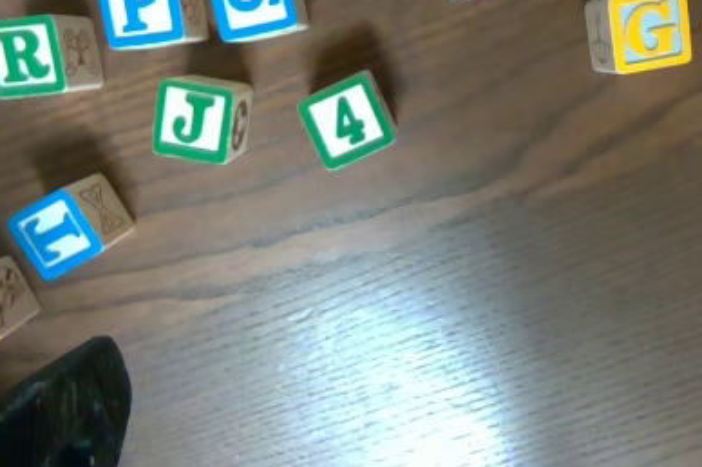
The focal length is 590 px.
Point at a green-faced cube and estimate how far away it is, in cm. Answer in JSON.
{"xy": [40, 49], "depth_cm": 22.4}
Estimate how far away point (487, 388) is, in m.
0.283
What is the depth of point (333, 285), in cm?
27.4
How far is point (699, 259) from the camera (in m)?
0.272
